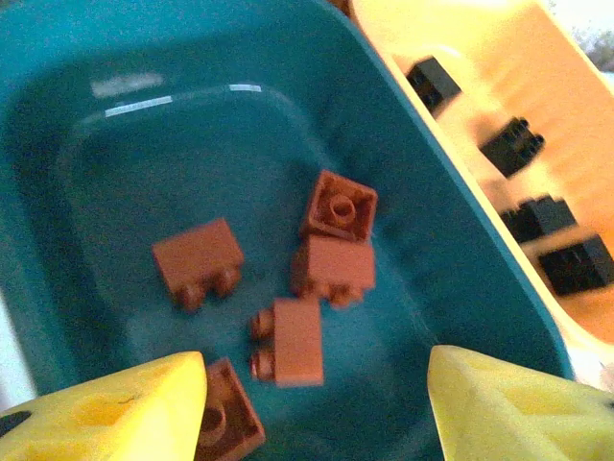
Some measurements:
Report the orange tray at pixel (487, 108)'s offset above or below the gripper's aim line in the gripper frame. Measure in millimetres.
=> 31 up
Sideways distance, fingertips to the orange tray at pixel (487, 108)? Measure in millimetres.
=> 138 to the right
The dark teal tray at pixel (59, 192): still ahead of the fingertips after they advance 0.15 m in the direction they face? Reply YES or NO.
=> NO
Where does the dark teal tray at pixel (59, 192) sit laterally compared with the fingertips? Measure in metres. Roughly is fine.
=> 0.11 to the left
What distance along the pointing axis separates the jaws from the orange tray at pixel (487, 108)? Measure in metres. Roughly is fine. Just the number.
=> 0.24
